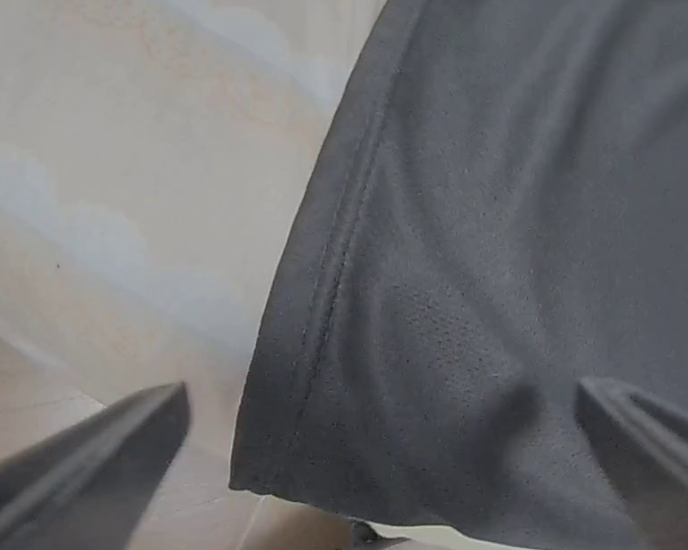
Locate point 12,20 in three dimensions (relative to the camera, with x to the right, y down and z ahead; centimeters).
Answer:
(-10.0, -6.9, 10.7)

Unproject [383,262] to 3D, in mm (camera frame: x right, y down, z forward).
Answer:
(10, -3, 124)

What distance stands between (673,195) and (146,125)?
0.215 metres

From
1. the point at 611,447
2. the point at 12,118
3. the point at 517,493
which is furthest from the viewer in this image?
the point at 517,493

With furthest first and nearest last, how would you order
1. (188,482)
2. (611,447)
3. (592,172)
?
(188,482) → (592,172) → (611,447)

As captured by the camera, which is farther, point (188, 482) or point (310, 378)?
point (188, 482)

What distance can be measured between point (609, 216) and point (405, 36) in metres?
0.103

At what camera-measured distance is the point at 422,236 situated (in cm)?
12.8

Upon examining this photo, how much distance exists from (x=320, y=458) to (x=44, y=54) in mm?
134

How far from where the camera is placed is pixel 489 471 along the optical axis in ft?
0.415

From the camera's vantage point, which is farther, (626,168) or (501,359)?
(626,168)

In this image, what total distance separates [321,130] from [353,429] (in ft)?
0.275

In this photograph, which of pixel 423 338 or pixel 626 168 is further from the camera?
pixel 626 168

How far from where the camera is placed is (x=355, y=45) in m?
0.144

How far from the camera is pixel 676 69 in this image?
21.8cm

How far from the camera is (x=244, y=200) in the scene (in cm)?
12.2

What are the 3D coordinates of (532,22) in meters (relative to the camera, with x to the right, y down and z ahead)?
(0.084, -0.110, 0.175)

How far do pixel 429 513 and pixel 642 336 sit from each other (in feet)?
0.314

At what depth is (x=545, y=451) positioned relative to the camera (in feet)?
0.428

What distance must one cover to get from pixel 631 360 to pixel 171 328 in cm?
14.6

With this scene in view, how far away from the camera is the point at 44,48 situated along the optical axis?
10.9 cm

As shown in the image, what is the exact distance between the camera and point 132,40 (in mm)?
118

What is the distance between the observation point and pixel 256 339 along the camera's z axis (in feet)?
0.381
